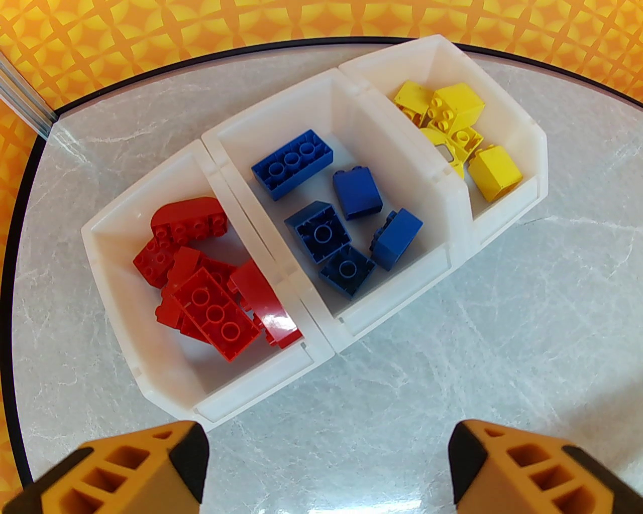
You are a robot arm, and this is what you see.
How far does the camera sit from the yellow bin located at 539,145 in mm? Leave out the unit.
226
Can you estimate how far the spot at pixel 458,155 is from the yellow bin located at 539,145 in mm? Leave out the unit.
80
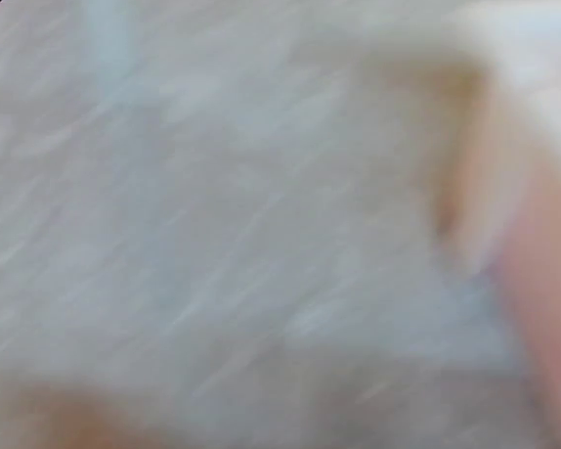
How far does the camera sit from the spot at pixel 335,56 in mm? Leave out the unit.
278
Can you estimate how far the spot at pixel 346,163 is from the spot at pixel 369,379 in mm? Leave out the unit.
84
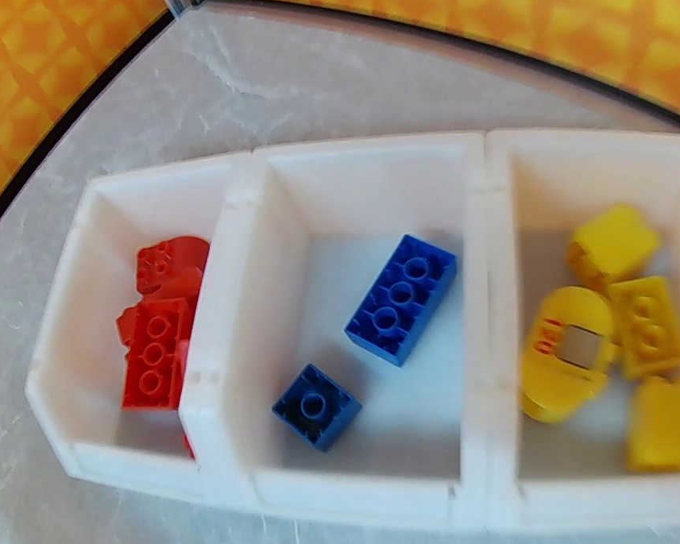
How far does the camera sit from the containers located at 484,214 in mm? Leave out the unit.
230
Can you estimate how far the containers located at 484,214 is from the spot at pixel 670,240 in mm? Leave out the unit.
121
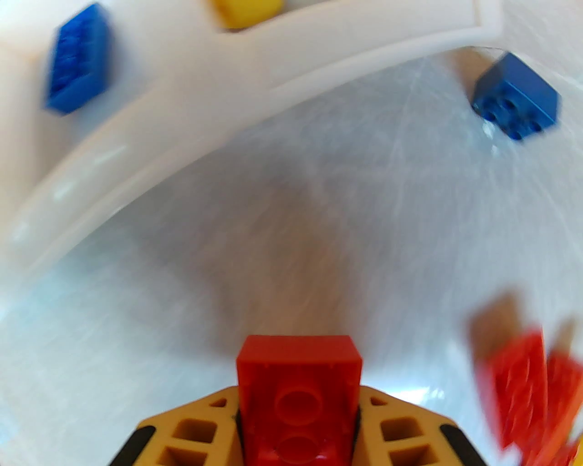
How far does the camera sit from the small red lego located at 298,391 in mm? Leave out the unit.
65
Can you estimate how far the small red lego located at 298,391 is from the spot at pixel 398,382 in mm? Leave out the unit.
74
